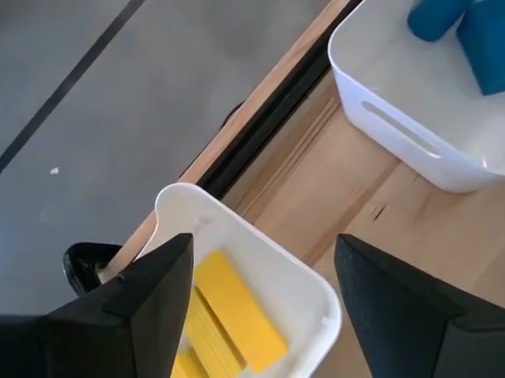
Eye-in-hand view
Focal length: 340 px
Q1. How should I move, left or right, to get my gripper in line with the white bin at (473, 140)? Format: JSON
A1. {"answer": "right"}

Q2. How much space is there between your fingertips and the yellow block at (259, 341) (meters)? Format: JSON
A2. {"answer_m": 0.165}

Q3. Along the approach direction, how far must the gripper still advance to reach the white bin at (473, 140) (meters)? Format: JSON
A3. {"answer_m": 0.153}

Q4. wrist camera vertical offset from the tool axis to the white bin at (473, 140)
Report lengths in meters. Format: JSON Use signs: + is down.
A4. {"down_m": -0.006}

